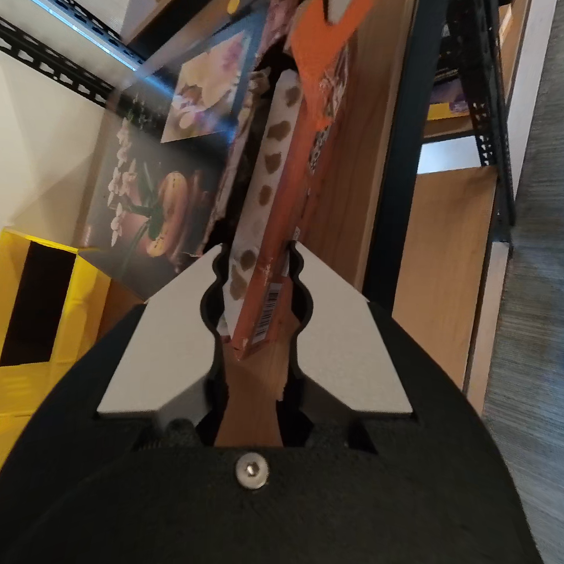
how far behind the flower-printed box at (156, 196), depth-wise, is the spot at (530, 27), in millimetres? Roughly 870 millimeters.
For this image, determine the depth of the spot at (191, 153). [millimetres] Roughly 182 millimeters.
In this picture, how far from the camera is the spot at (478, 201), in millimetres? Roughly 594 millimeters.
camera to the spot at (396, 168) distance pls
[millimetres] Roughly 184 millimeters.
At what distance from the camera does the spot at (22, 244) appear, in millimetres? Roughly 495 millimeters.
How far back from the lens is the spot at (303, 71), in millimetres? Roughly 115 millimeters.
